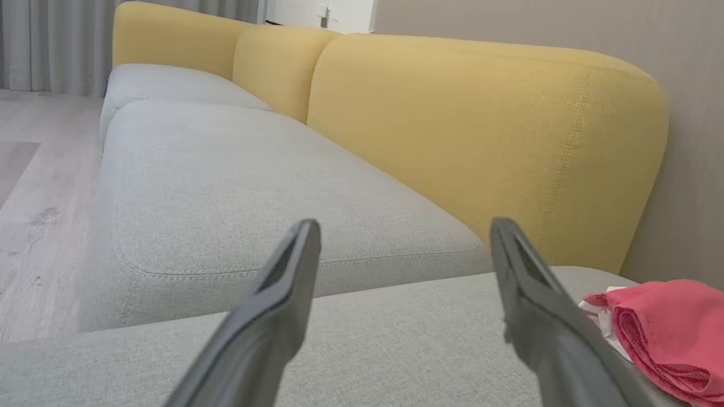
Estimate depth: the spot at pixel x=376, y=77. 116.2cm
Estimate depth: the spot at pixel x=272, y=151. 88.1cm
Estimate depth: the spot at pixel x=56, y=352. 29.1cm
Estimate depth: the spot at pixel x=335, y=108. 137.6cm
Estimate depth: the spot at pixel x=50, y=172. 160.2cm
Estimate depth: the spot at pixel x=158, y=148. 83.5cm
